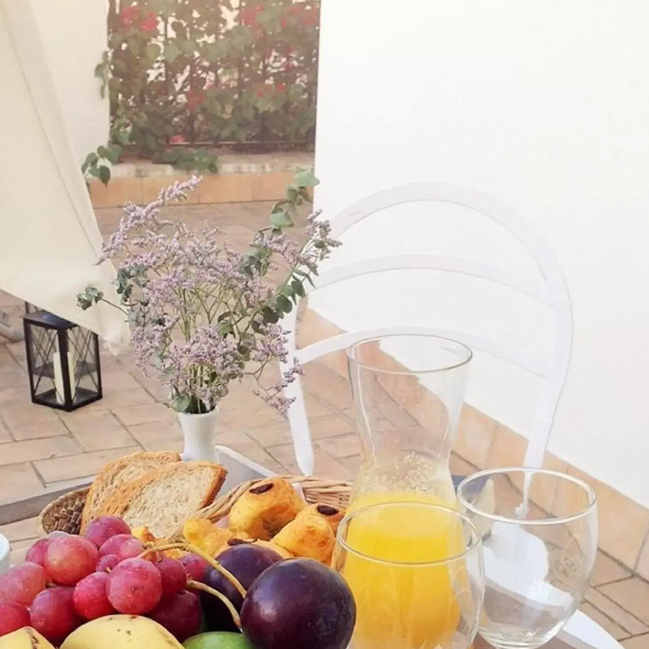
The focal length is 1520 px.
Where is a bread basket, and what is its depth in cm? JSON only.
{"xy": [214, 511], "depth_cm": 97.2}
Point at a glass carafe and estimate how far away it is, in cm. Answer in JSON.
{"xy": [402, 471], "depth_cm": 92.4}
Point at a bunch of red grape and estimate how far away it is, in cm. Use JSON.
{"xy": [93, 585], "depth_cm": 70.7}
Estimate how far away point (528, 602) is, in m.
0.791
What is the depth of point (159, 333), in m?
0.955
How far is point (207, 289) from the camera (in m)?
0.957
